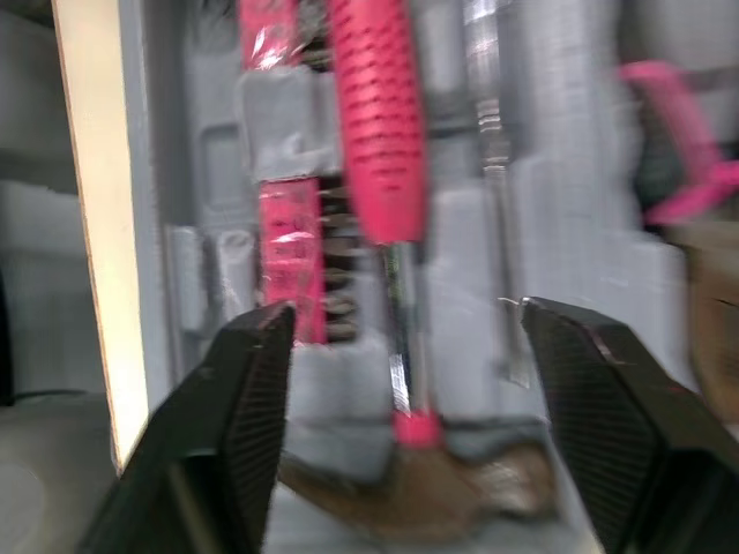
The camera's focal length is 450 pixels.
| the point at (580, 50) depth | 0.122 m. |
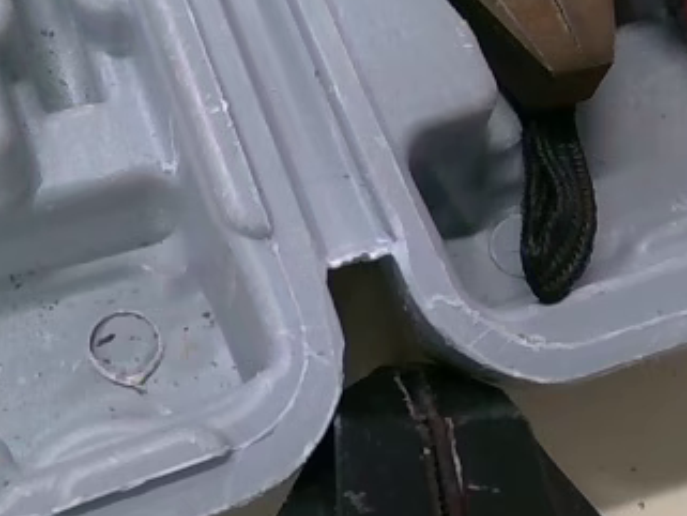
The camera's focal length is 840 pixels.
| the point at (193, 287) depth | 0.094 m. |
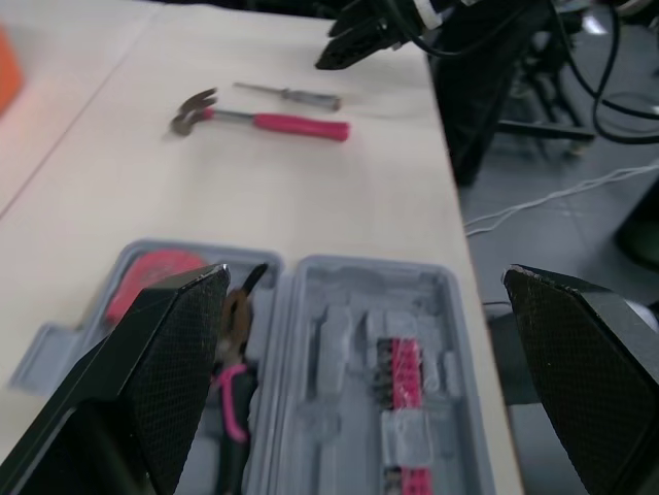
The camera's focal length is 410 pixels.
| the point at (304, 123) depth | 0.425 m. |
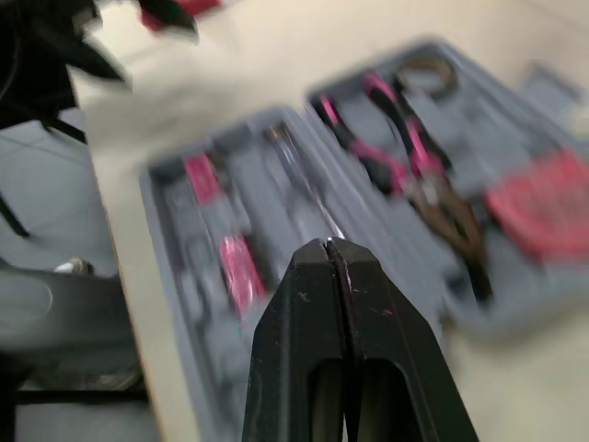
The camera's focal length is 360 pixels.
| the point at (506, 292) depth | 0.172 m. |
